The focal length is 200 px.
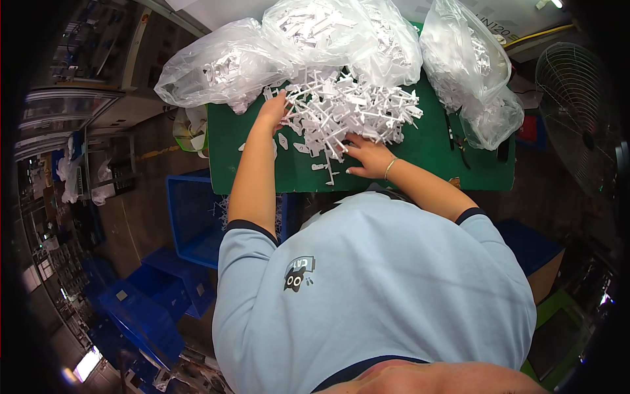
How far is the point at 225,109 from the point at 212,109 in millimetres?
57

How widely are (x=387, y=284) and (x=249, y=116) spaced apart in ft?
1.95

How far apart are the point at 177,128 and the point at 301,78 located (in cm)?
62.6

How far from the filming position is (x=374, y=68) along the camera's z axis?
0.36 meters

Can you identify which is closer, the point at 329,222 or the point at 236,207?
the point at 329,222

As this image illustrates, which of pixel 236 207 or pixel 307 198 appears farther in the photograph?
pixel 307 198

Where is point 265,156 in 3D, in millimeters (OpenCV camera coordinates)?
(-113, -73, 395)

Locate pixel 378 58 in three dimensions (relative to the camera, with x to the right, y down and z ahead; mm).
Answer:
(123, -289, 351)

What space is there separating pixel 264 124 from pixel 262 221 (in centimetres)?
19.9

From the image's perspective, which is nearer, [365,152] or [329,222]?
[329,222]

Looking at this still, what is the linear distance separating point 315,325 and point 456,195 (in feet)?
1.14

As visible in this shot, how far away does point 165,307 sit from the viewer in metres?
1.10

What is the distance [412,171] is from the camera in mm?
413

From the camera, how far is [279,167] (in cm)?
61.6

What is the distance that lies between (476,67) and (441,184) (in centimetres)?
30.3

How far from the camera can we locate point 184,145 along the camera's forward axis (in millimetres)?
713

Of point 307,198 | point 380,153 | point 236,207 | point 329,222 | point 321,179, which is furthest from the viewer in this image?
point 307,198

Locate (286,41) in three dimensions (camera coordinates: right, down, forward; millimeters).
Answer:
(-80, -343, 357)

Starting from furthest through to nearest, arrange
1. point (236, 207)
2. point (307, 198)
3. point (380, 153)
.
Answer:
point (307, 198)
point (380, 153)
point (236, 207)

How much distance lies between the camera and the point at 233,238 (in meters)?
0.31

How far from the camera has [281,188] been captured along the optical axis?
0.63 metres

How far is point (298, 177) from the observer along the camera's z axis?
0.61 meters

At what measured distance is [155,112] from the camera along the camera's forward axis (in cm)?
119.0
